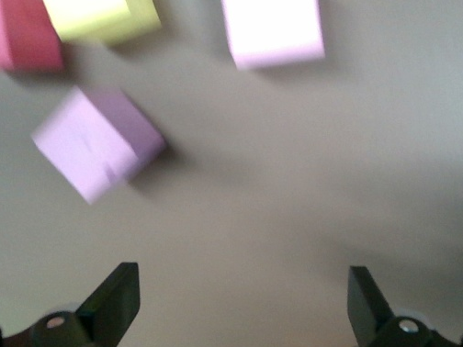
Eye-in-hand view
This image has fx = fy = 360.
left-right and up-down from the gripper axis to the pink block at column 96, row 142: 12.0 cm left; 5.8 cm up.
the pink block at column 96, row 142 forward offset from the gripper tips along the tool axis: 11.2 cm.
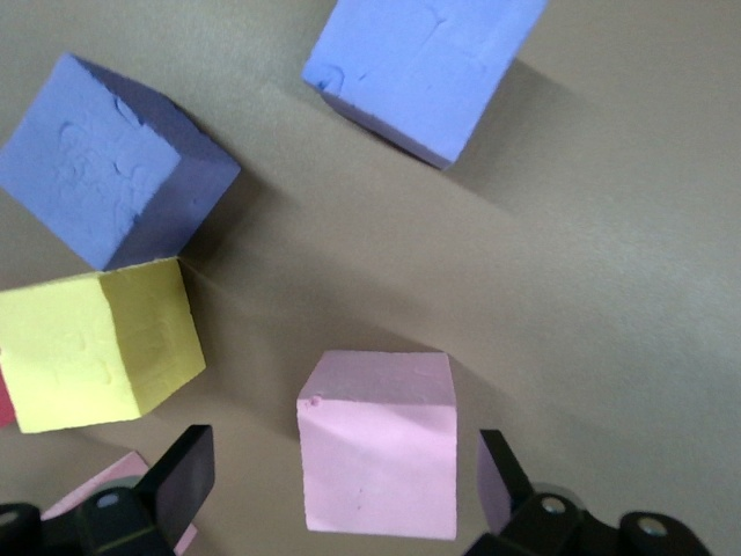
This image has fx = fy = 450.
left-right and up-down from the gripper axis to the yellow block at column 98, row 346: 10.3 cm left; 3.4 cm up.
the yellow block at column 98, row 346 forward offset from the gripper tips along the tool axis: 2.2 cm.
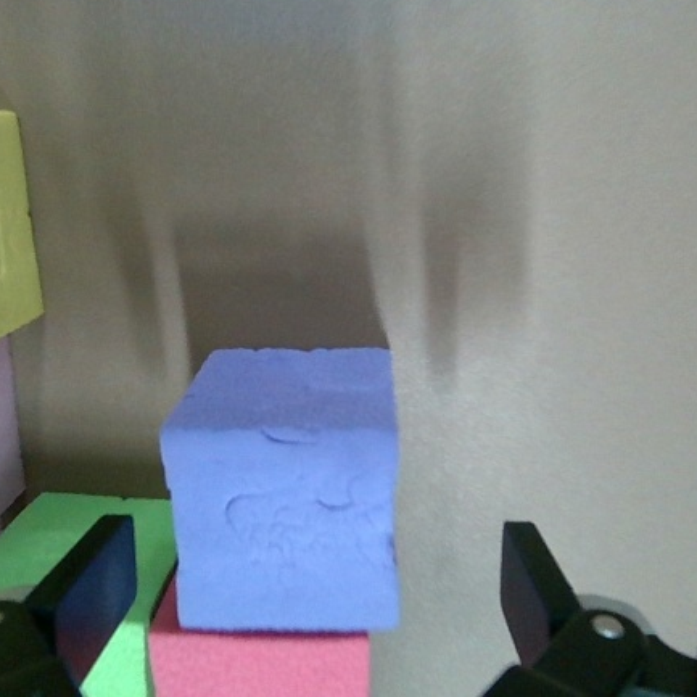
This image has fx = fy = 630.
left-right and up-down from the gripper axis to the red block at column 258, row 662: 1.5 cm left; 2.6 cm down.
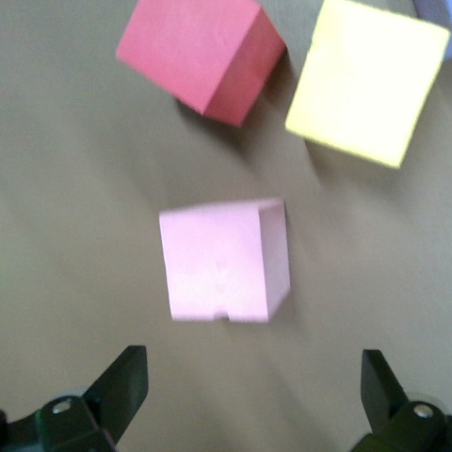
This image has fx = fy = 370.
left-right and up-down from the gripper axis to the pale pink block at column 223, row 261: 1.9 cm left; 4.2 cm up.
